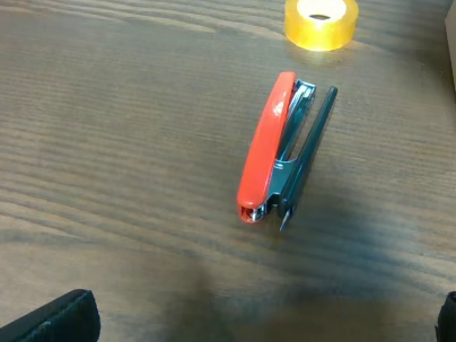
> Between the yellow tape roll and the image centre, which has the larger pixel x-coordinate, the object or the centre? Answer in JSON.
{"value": "the object"}
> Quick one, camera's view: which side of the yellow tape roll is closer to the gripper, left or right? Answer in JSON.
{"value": "left"}
